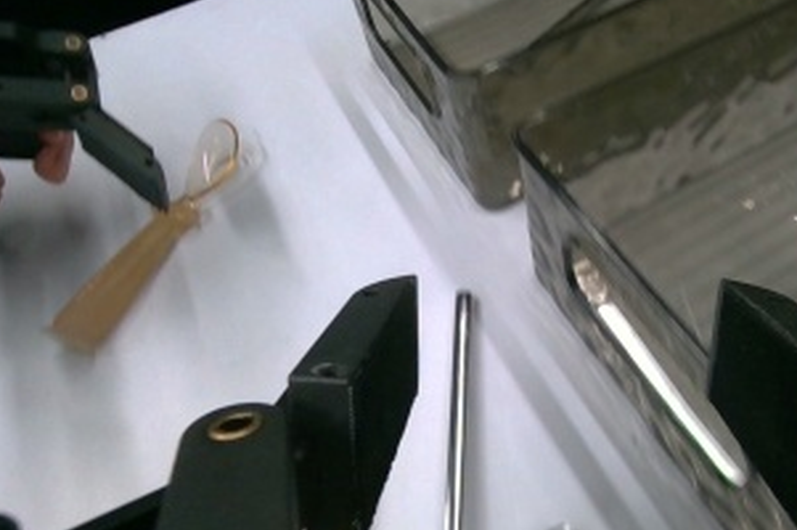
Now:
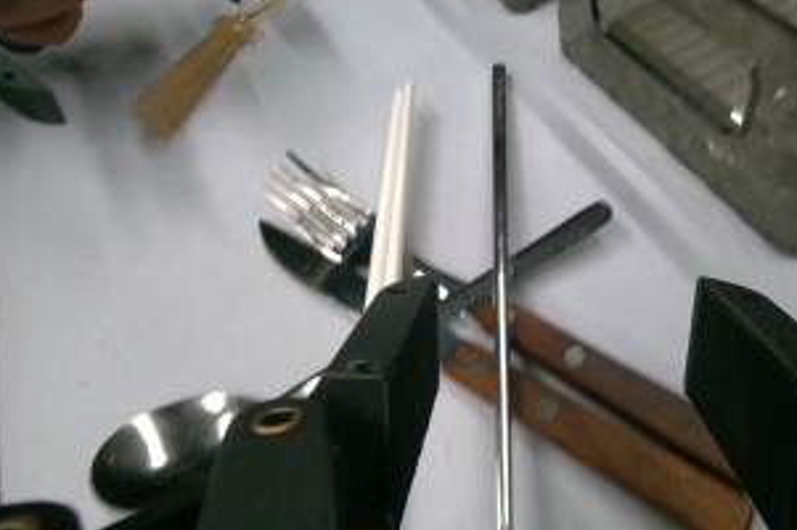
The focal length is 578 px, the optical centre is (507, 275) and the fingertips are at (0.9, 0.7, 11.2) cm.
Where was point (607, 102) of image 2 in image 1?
[583, 349]
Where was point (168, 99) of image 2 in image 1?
[92, 315]
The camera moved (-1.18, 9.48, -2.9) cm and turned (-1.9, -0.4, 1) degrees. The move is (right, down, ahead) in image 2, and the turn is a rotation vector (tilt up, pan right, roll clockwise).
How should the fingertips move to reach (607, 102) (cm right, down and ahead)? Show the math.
Match in image 1: (583, 349)
Lens distortion: small
Corrected for the turn = (583, 349) rotated by (1.9, 0.4, -1) degrees = (588, 328)
Shift in y = 328 - 102 = 226 px
Pixels from centre = 328 - 275 = 53 px
Depth = (focal length * move down - pixels from centre * move ahead) / shift = (578 * 9.48 - 53 * (-2.9)) / 226 = (5479.44 - (-153.7)) / 226 = 5633.14 / 226 = 24.9 cm
Right of the camera = (x - centre x) * depth / focal length = (607 - 507) * 24.9 / 578 = 4.3 cm
Down from the camera = (y - centre y) * depth / focal length = (102 - 275) * 24.9 / 578 = -7.5 cm
From the fingertips = (right, down, depth) - fingertips = (4.3, -7.5, 24.9) - (0.9, 0.7, 11.2) = (3.4, -8.2, 13.7) cm
Between the fingers? no
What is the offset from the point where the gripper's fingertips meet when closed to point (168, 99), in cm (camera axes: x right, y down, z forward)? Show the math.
Match in image 1: (92, 315)
Lens distortion: small
Corrected for the turn = (92, 315) rotated by (1.9, 0.4, -1) degrees = (99, 303)
Shift in y = 303 - 99 = 204 px
Pixels from centre = 303 - 275 = 28 px
Depth = (focal length * move down - pixels from centre * move ahead) / shift = (578 * 9.48 - 28 * (-2.9)) / 204 = (5479.44 - (-81.2)) / 204 = 5560.64 / 204 = 27.3 cm
Right of the camera: about -16.2 cm
Down from the camera: about -8.4 cm
From the fingertips = (right, down, depth) - fingertips = (-16.2, -8.4, 27.3) - (0.9, 0.7, 11.2) = (-17.1, -9.1, 16.1) cm
Between the fingers? no
